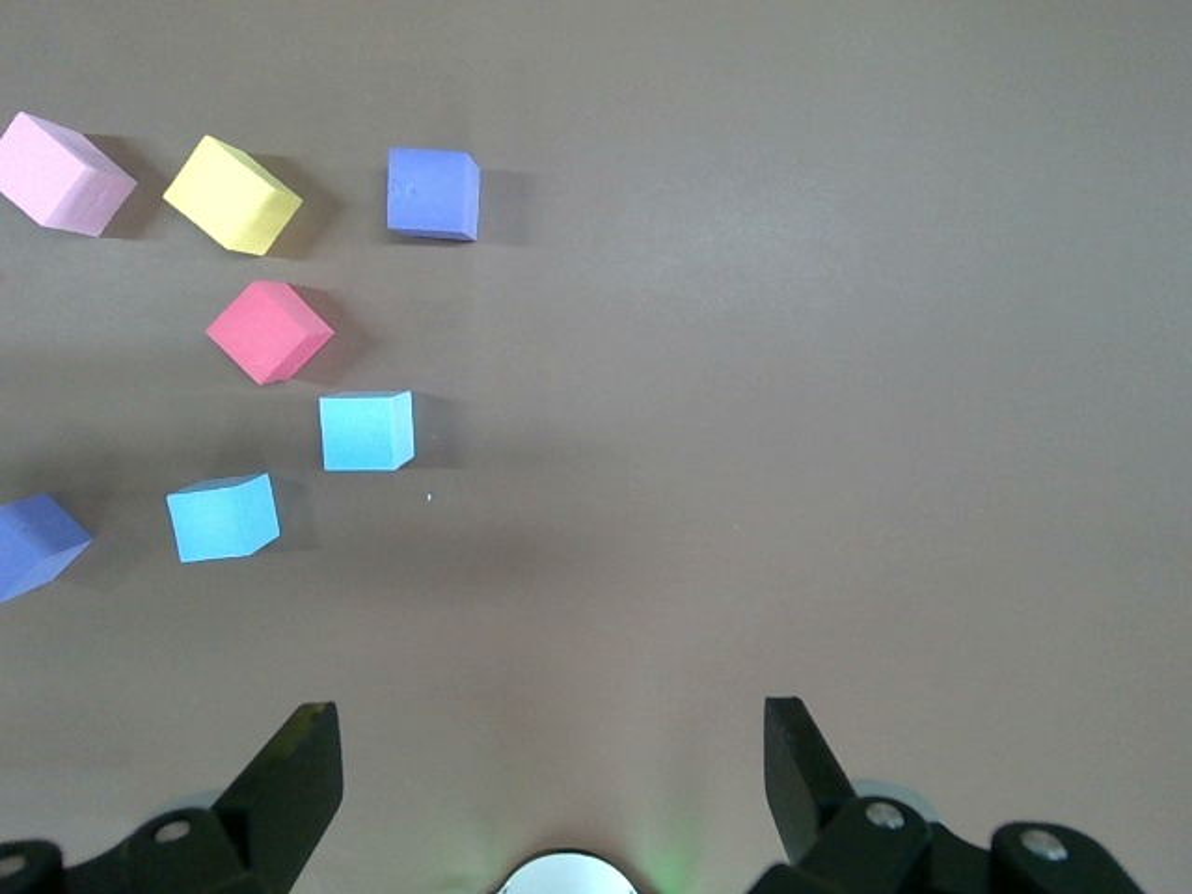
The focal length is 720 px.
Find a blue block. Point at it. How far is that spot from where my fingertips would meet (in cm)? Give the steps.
Where the fingertips would meet: at (553, 712), depth ≈ 16.4 cm
Blue block: at (226, 516), depth ≈ 58.3 cm
Ahead = object depth − fingertip depth = 58.3 − 16.4 = 41.9 cm
Right of the fingertips ≈ -29.3 cm
Down from the fingertips ≈ -0.5 cm
Straight-line distance = √(ahead² + right² + down²) = √(41.9² + (-29.3)² + (-0.5)²) = 51.1 cm
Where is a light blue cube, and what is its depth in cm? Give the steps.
Position in the image: (365, 423)
Opposite edges: (322, 433), (411, 430)
Size in the image = √((411 − 322)² + (433 − 430)²) = 89 px
Physical size ≈ 7.1 cm
Depth = focal length × physical size ÷ size in the image = 720 × 7.1 ÷ 89 = 57.4 cm
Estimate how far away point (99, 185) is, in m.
0.572
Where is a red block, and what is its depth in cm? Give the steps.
Position in the image: (267, 330)
Opposite edges: (237, 364), (302, 300)
Size in the image = √((302 − 237)² + (364 − 300)²) = 91 px
Physical size ≈ 7.5 cm
Depth = focal length × physical size ÷ size in the image = 720 × 7.5 ÷ 91 = 59.3 cm
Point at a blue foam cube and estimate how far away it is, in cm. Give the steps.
Position in the image: (433, 181)
Opposite edges: (388, 191), (477, 196)
Size in the image = √((477 − 388)² + (196 − 191)²) = 89 px
Physical size ≈ 6.8 cm
Depth = focal length × physical size ÷ size in the image = 720 × 6.8 ÷ 89 = 55.0 cm
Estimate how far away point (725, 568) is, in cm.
66.1
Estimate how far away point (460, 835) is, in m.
0.714
